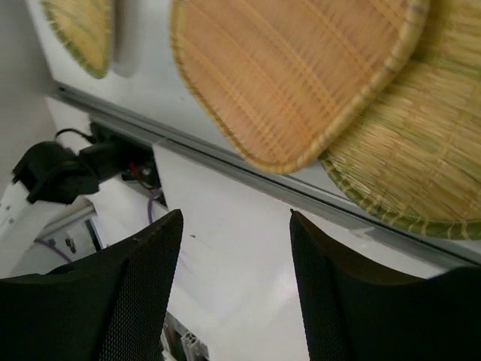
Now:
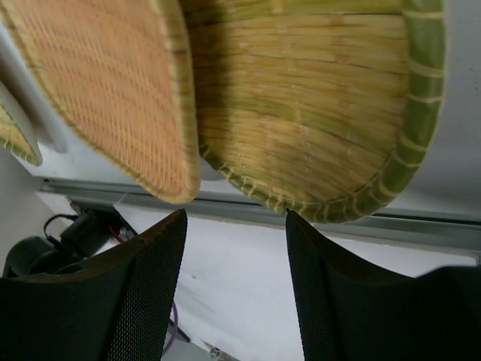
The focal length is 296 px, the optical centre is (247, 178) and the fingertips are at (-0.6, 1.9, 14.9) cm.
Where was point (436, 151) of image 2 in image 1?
out of view
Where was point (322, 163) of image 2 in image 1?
[442, 191]
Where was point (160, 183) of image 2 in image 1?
[253, 149]
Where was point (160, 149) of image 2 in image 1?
[274, 122]
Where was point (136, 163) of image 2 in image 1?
[234, 123]
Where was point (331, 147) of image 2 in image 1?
[463, 184]
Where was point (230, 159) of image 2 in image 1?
[338, 156]
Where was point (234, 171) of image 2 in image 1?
[336, 167]
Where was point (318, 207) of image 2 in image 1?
[415, 221]
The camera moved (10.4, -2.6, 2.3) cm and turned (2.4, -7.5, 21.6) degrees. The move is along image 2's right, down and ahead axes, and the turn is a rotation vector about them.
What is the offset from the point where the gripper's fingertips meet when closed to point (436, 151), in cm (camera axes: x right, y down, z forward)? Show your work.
Match in image 1: out of view, so can't triangulate
Depth by eye ~ 13.5 cm
Right of the camera = (x - centre x) * depth / focal length = (436 - 247) * 13.5 / 296 = 8.6 cm
Down from the camera = (y - centre y) * depth / focal length = (151 - 178) * 13.5 / 296 = -1.2 cm
From the fingertips = (right, down, depth) - fingertips = (8.6, -1.2, 13.5) - (-0.6, 1.9, 14.9) = (9.2, -3.1, -1.4) cm
If I closed now, would that point be between the fingertips? no
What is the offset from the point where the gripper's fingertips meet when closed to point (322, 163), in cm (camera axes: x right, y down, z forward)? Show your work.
Match in image 1: (442, 191)
Lens distortion: small
Corrected for the turn = (442, 191) rotated by (-2.4, 7.5, -21.6) degrees = (494, 117)
Shift in x = 494 - 322 = 172 px
Pixels from centre = 494 - 247 = 247 px
Depth = (focal length * move right - pixels from centre * move ahead) / shift = (296 * 10.4 - 247 * 2.3) / 172 = (3078.4 - 568.1) / 172 = 2510.3 / 172 = 14.6 cm
Right of the camera = (x - centre x) * depth / focal length = (322 - 247) * 14.6 / 296 = 3.7 cm
Down from the camera = (y - centre y) * depth / focal length = (163 - 178) * 14.6 / 296 = -0.7 cm
From the fingertips = (right, down, depth) - fingertips = (3.7, -0.7, 14.6) - (-0.6, 1.9, 14.9) = (4.3, -2.6, -0.3) cm
If I closed now, would that point be between the fingertips? no
